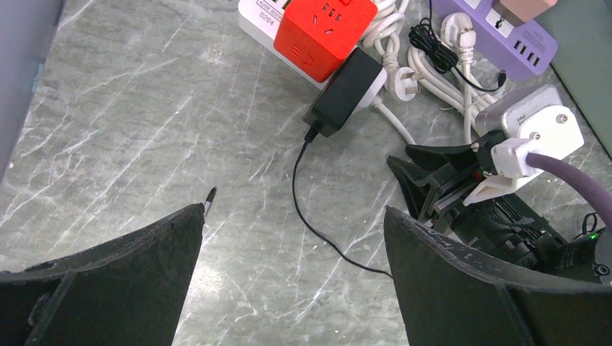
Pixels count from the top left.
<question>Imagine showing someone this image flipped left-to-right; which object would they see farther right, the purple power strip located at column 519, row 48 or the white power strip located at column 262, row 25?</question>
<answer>The white power strip.</answer>
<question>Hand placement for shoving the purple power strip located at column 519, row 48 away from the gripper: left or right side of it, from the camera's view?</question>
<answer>Left.</answer>
